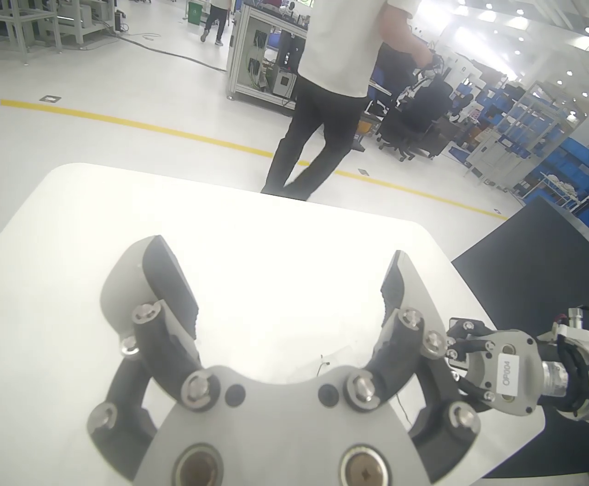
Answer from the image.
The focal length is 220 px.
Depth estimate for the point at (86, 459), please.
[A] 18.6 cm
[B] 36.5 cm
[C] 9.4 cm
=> A
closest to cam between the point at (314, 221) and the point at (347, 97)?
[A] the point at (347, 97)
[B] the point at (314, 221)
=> B
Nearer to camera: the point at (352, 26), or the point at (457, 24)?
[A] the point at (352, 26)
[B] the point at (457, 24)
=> A
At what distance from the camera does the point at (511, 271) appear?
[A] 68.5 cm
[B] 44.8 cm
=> A
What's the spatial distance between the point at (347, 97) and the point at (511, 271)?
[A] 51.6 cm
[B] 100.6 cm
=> B
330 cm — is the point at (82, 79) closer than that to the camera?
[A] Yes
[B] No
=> A
